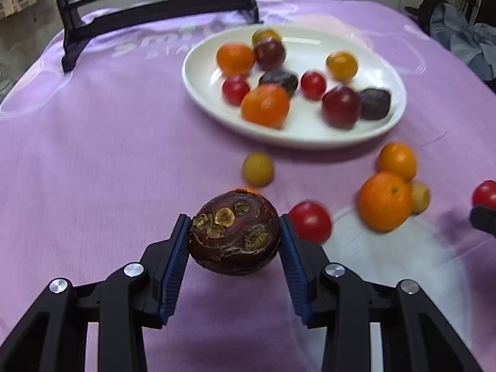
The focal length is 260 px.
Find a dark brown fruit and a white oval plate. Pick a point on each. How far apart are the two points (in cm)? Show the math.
Dark brown fruit: at (233, 238), depth ≈ 10.0 cm
White oval plate: at (305, 129), depth ≈ 23.5 cm
Difference across the image ≈ 9.0 cm
Depth difference = 23.5 - 10.0 = 13.5 cm
Straight-line distance = √(difference across the image² + depth difference²) = √(9.0² + 13.5²) = 16.2 cm
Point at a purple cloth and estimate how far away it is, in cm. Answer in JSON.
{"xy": [85, 168], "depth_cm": 21.5}
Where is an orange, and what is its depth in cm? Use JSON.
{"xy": [384, 197], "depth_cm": 15.5}
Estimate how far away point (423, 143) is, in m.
0.23
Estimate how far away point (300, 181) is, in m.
0.20
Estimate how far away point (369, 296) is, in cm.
6.5
